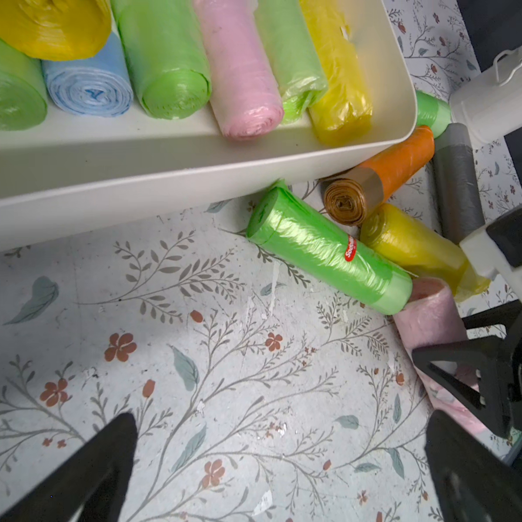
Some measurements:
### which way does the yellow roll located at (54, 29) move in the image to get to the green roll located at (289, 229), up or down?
down

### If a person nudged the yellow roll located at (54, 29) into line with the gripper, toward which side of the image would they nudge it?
right

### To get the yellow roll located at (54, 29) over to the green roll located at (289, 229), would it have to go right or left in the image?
right

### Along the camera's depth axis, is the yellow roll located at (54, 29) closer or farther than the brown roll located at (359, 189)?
closer

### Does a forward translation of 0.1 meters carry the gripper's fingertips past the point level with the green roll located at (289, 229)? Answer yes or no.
no

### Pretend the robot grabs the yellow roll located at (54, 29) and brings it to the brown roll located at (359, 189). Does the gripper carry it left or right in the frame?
right

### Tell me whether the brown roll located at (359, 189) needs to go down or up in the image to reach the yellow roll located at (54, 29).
up

